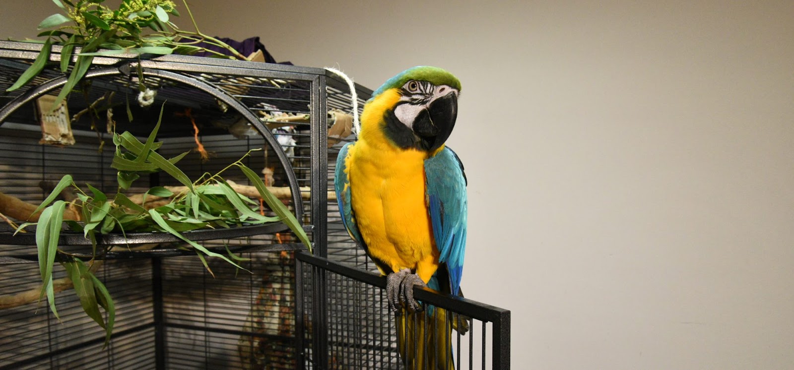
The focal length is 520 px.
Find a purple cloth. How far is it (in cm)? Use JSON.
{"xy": [239, 47], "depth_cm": 104.2}
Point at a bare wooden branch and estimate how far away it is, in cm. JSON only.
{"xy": [238, 189], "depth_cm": 101.8}
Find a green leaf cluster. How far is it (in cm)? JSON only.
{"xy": [137, 217], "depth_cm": 73.1}
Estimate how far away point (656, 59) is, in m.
1.098
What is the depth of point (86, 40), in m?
0.785
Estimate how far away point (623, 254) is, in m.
1.143
